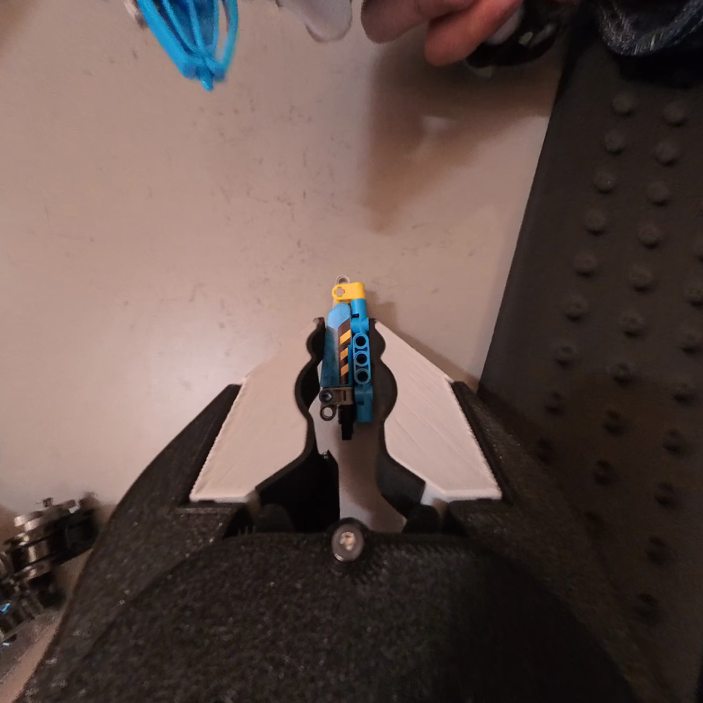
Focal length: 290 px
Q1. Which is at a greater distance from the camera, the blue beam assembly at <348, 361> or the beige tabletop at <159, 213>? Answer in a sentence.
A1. Depth comparison of the blue beam assembly at <348, 361> and the beige tabletop at <159, 213>: the farther is the beige tabletop.

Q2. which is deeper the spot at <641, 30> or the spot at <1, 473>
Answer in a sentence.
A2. Between the spot at <641, 30> and the spot at <1, 473>, the one lying at greater depth is the spot at <1, 473>.

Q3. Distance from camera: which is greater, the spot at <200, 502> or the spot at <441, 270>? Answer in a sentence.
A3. Of the spot at <200, 502> and the spot at <441, 270>, the more distant from the viewpoint is the spot at <441, 270>.

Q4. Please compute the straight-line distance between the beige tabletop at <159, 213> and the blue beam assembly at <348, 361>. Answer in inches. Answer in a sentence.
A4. The straight-line distance between the beige tabletop at <159, 213> and the blue beam assembly at <348, 361> is 6.5 inches.

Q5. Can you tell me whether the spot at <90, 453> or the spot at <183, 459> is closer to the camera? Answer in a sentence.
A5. Depth-wise, of the spot at <90, 453> and the spot at <183, 459>, the nearer is the spot at <183, 459>.

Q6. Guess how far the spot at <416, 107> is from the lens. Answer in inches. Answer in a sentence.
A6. The depth of the spot at <416, 107> is 7.2 inches.

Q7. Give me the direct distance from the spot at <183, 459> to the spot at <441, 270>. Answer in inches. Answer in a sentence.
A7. Measured point to point, the spot at <183, 459> and the spot at <441, 270> are 5.8 inches apart.

